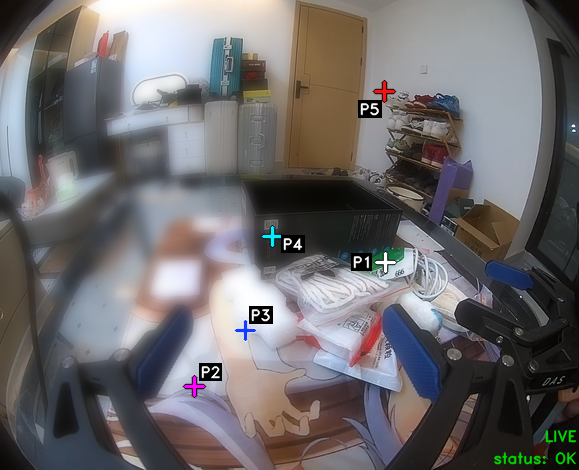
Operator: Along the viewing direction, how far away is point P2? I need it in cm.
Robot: ~12.2cm
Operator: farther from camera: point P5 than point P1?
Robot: yes
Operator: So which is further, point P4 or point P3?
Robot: point P4
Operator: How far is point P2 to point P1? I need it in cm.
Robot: ~19.8cm
